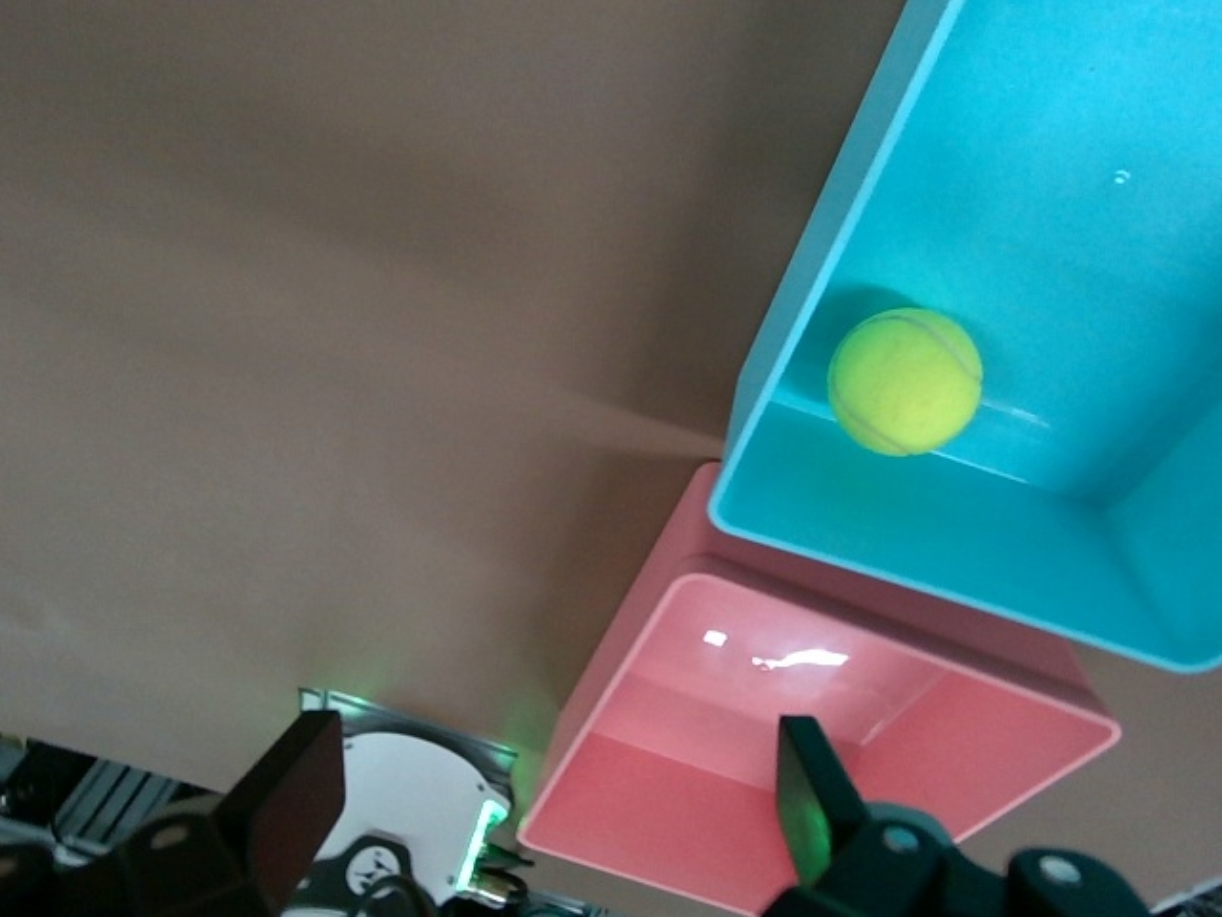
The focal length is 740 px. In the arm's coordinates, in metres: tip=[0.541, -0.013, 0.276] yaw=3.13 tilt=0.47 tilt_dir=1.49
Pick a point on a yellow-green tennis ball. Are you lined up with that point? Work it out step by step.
Yellow-green tennis ball: pixel (905, 373)
Going straight down, the gripper lands at: (606, 291)
Gap right in the picture ≈ 0.137 m
Gap up in the picture ≈ -0.010 m
Picture right, in the arm's axes = (cos(yaw), sin(yaw)) = (cos(3.13), sin(3.13)) = (-1.000, 0.012)
Picture up, in the arm's axes = (-sin(yaw), cos(yaw)) = (-0.012, -1.000)
Move = gap right * picture right + gap up * picture up = 0.137 * (-1.000, 0.012) + (-0.010) * (-0.012, -1.000) = (-0.137, 0.012) m
Target = tip + move = (0.541, -0.013) + (-0.137, 0.012) = (0.404, -0.001) m
Distance to move = sqrt((-0.137)^2 + 0.012^2) = 0.138 m
Lined up (within 0.02 m)? 0.138 >= 0.02, so no
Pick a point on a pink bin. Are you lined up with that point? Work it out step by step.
Pink bin: pixel (951, 707)
Going straight down, the gripper lands at: (606, 291)
Gap right in the picture ≈ 0.232 m
Gap up in the picture ≈ -0.273 m
Picture right, in the arm's axes = (cos(yaw), sin(yaw)) = (cos(3.13), sin(3.13)) = (-1.000, 0.012)
Picture up, in the arm's axes = (-sin(yaw), cos(yaw)) = (-0.012, -1.000)
Move = gap right * picture right + gap up * picture up = 0.232 * (-1.000, 0.012) + (-0.273) * (-0.012, -1.000) = (-0.229, 0.276) m
Target = tip + move = (0.541, -0.013) + (-0.229, 0.276) = (0.312, 0.263) m
Distance to move = sqrt((-0.229)^2 + 0.276^2) = 0.359 m
Lined up (within 0.02 m)? 0.359 >= 0.02, so no
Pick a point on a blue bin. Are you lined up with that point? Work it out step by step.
Blue bin: pixel (1024, 186)
Going straight down, the gripper lands at: (606, 291)
Gap right in the picture ≈ 0.192 m
Gap up in the picture ≈ 0.059 m
Picture right, in the arm's axes = (cos(yaw), sin(yaw)) = (cos(3.13), sin(3.13)) = (-1.000, 0.012)
Picture up, in the arm's axes = (-sin(yaw), cos(yaw)) = (-0.012, -1.000)
Move = gap right * picture right + gap up * picture up = 0.192 * (-1.000, 0.012) + 0.059 * (-0.012, -1.000) = (-0.193, -0.057) m
Target = tip + move = (0.541, -0.013) + (-0.193, -0.057) = (0.348, -0.070) m
Distance to move = sqrt((-0.193)^2 + (-0.057)^2) = 0.201 m
Lined up (within 0.02 m)? 0.201 >= 0.02, so no
